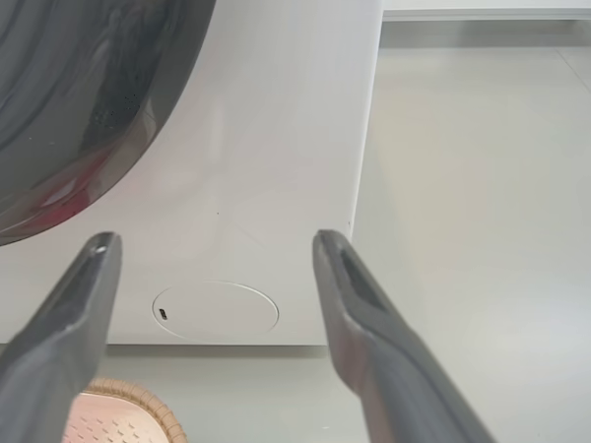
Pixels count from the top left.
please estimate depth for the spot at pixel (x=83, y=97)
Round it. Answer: 0.24 m.
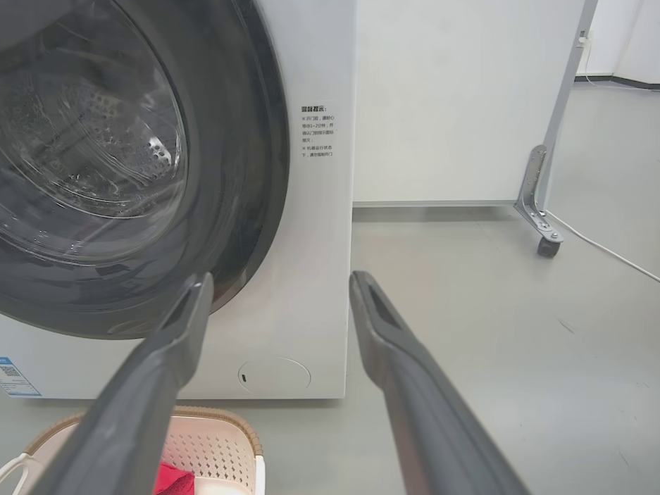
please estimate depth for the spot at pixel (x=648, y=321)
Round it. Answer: 0.73 m.
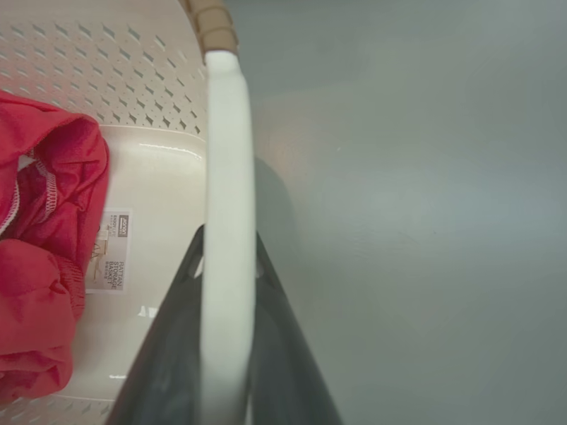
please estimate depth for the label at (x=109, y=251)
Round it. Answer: 0.20 m.
